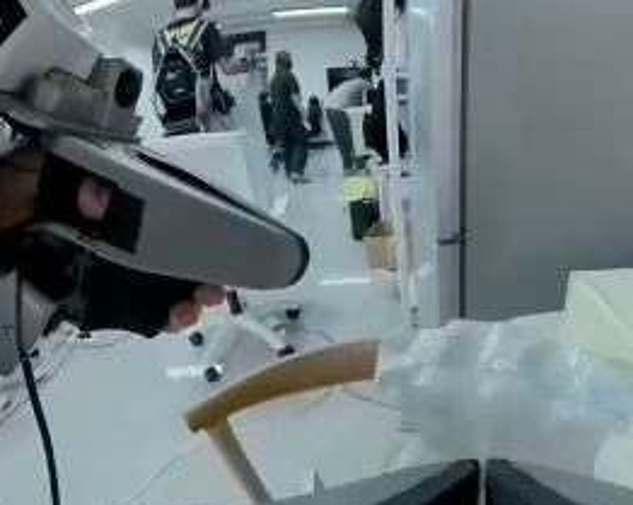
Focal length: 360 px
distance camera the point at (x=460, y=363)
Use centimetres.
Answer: Estimated at 11.8 centimetres.
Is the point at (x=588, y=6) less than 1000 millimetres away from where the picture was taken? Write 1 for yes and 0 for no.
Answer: 1
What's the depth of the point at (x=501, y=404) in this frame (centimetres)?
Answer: I'd say 10.4 centimetres.
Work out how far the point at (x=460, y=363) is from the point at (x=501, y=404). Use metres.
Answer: It comes to 0.021 metres.
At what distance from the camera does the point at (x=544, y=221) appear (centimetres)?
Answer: Close to 63.3 centimetres.
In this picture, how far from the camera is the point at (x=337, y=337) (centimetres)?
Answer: It's about 163.8 centimetres away.
